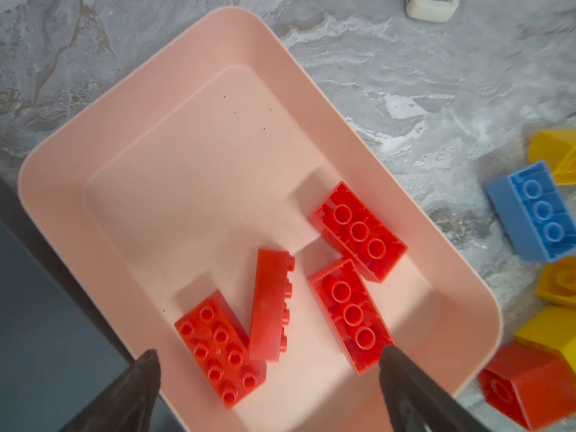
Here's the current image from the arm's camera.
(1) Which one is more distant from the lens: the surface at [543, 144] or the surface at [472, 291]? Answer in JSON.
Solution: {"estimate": "surface at [543, 144]"}
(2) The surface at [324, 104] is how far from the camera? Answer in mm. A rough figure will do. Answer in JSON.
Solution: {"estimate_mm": 164}
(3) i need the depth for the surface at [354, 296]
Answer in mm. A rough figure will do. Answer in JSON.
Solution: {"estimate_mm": 169}
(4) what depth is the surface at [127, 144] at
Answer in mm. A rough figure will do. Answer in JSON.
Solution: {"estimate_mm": 178}
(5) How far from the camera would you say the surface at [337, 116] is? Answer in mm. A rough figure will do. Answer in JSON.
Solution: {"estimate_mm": 162}
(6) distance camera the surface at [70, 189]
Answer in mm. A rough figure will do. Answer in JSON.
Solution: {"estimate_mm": 161}
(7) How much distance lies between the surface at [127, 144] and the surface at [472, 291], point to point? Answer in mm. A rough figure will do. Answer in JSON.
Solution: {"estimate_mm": 263}
